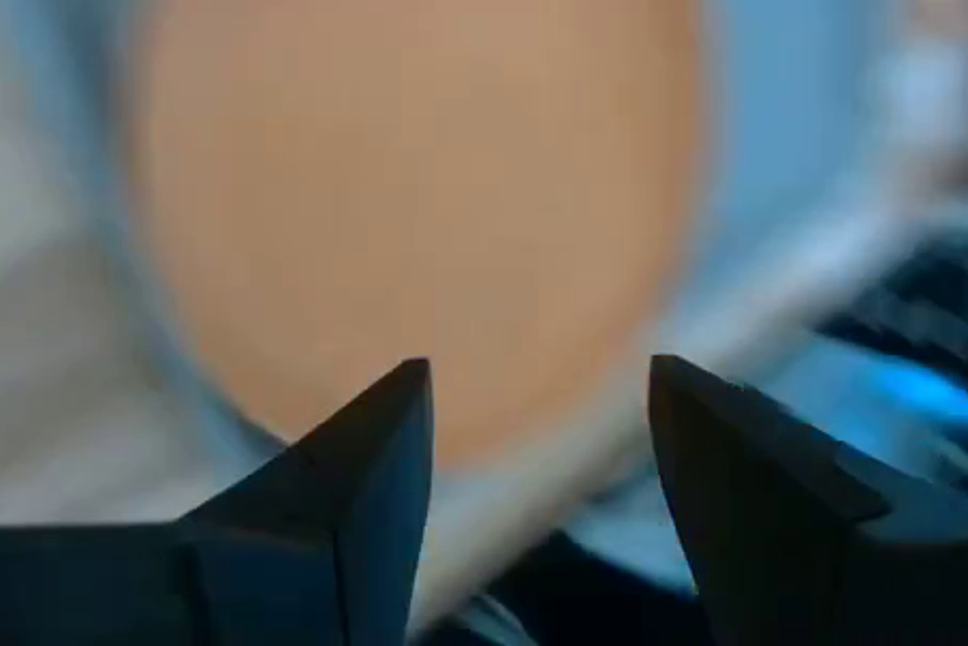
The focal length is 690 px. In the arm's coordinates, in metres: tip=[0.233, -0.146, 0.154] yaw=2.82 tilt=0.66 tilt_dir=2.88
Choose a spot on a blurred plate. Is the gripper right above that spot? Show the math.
Blurred plate: at (407, 176)
Going straight down, the gripper lands at: (215, 212)
Gap right in the image: about 0.074 m
Gap up in the image: about 0.003 m
Image right, in the arm's axes = (cos(yaw), sin(yaw)) = (cos(2.82), sin(2.82)) = (-0.949, 0.316)
Image up, in the arm's axes = (-sin(yaw), cos(yaw)) = (-0.316, -0.949)
Move = gap right * image right + gap up * image up = 0.074 * (-0.949, 0.316) + 0.003 * (-0.316, -0.949) = (-0.071, 0.021) m
New position = tip + move = (0.233, -0.146) + (-0.071, 0.021) = (0.162, -0.125) m
Distance to move = sqrt((-0.071)^2 + 0.021^2) = 0.074 m
Lined up (within 0.02 m)? 0.074 >= 0.02, so no
